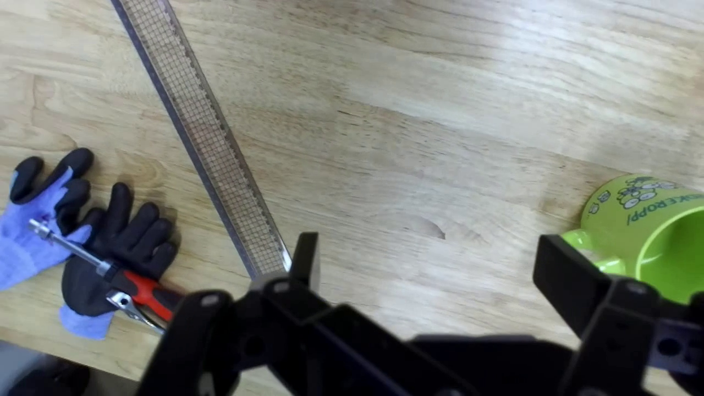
Relative to the camera, the mug @ [619, 216] sits at a depth of 0.302m.
Comparing point [342, 93] with point [375, 374], the object at greater depth is point [342, 93].
For point [312, 160] versus point [239, 344], the deeper object is point [312, 160].
The direct distance between the mug @ [619, 216] and point [342, 93] works out to 0.240m.
